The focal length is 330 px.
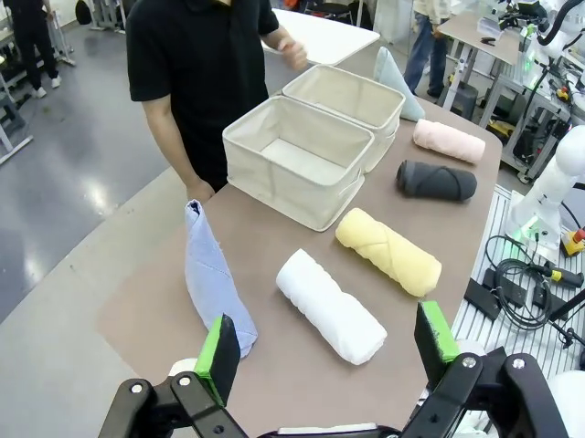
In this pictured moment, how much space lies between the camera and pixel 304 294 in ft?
1.80

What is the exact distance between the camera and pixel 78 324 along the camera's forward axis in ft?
4.49

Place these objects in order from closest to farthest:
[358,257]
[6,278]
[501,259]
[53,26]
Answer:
[358,257] → [501,259] → [6,278] → [53,26]

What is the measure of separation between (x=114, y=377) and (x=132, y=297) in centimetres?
97.0

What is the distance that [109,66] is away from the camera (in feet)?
10.32

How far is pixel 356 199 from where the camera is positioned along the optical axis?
0.77 m

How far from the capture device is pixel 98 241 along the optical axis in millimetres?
1686

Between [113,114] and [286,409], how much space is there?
2.85 metres

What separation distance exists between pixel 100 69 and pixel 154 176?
7.308ft

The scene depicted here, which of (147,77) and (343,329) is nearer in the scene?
(343,329)

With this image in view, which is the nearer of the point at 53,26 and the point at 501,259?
the point at 501,259

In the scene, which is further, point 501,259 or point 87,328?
point 87,328

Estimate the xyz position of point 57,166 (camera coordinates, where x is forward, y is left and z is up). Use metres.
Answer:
(2.112, 1.824, 0.438)

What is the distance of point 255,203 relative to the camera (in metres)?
0.75

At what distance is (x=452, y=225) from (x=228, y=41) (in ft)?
2.34

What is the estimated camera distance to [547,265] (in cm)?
79.5

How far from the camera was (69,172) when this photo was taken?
206.5cm

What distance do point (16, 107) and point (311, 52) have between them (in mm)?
3601

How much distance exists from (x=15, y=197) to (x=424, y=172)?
270.0 centimetres

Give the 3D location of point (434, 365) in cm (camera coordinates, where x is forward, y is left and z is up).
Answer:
(9.9, -4.9, -4.9)

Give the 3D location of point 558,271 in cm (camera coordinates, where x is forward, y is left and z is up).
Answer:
(77.8, -83.0, -15.2)

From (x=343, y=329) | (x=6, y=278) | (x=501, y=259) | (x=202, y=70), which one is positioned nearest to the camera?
(x=343, y=329)

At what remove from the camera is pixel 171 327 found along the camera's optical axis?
22.33 inches
